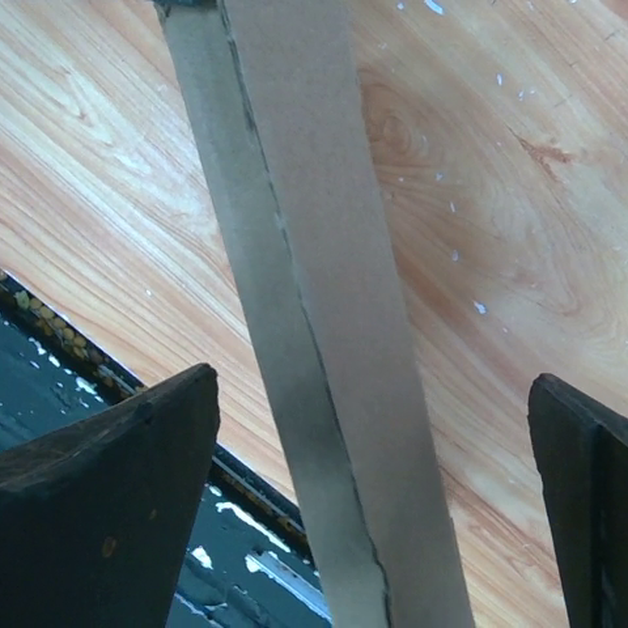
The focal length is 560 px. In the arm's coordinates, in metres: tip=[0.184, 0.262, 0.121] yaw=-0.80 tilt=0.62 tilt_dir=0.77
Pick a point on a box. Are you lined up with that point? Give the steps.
Box: pixel (304, 223)
Where the gripper would land if lowered straight down: (372, 378)
Error right in the image ≈ -0.012 m
Error up in the image ≈ 0.044 m
Image right, in the arm's axes = (cos(yaw), sin(yaw)) = (cos(-0.80), sin(-0.80)) = (0.697, -0.717)
Image up, in the arm's axes = (-sin(yaw), cos(yaw)) = (0.717, 0.697)
Move = error right × image right + error up × image up = -0.012 × (0.697, -0.717) + 0.044 × (0.717, 0.697) = (0.023, 0.039) m
Target = tip + move = (0.184, 0.262) + (0.023, 0.039) = (0.207, 0.301) m
Length of the move = √(0.023² + 0.039²) = 0.045 m
Lined up (within 0.02 m)? 0.045 ≥ 0.02, so no
